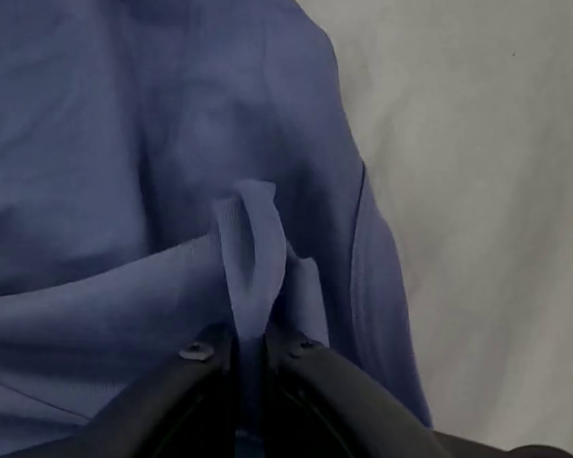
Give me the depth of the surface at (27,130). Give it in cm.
12.7 cm
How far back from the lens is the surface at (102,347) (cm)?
11.3 cm
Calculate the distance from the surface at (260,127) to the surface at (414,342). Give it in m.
0.091 m
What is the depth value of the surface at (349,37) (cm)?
16.7 cm
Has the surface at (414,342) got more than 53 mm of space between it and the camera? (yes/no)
yes
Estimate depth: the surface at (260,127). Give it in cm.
13.1 cm
